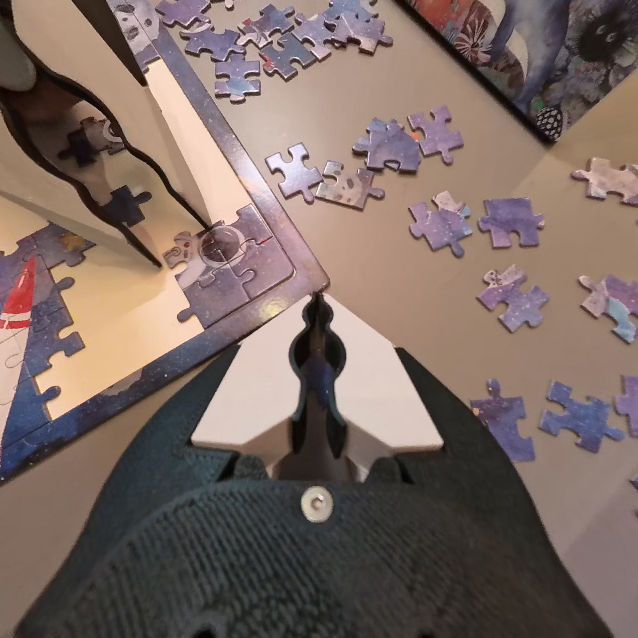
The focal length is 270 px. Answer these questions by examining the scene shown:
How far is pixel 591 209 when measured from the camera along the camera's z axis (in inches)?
6.45

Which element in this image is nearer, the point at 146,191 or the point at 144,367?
the point at 144,367

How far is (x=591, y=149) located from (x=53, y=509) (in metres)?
0.374

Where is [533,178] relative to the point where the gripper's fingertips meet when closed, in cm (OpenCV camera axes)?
(13.5, -7.4, 1.6)

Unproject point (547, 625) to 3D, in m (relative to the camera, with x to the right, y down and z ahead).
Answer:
(0.032, 0.043, 0.037)

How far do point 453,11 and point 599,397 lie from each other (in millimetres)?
253

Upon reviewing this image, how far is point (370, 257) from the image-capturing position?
161 mm

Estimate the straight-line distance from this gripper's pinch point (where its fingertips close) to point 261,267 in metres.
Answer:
0.039

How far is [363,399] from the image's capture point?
0.075 metres

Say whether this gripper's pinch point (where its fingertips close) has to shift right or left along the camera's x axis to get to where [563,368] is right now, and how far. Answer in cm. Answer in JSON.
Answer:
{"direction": "right", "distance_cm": 13.4}

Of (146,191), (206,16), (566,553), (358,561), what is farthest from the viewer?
(206,16)

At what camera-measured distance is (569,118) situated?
15.8 cm

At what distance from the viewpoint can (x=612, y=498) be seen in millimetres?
134

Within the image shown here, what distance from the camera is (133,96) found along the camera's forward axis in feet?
0.393

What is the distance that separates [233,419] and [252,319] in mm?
90

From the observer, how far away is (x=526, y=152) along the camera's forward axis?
0.172 metres

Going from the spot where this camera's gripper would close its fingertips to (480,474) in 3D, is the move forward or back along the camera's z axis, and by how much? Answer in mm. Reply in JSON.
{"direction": "back", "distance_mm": 94}

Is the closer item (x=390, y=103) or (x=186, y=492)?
(x=186, y=492)

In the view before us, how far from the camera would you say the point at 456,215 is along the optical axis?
16.3 centimetres

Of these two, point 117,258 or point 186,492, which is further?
point 117,258

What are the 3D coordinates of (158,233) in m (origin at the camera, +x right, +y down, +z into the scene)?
(-0.099, -0.053, 0.165)

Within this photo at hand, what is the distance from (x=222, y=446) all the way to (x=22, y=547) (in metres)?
0.168

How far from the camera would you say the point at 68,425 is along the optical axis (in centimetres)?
14.5

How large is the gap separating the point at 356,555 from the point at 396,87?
0.806 ft

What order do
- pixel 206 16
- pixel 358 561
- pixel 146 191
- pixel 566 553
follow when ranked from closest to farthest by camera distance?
pixel 358 561 → pixel 566 553 → pixel 146 191 → pixel 206 16

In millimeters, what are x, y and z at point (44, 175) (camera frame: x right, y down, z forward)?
(-118, -62, 115)

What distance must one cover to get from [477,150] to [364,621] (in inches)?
8.84
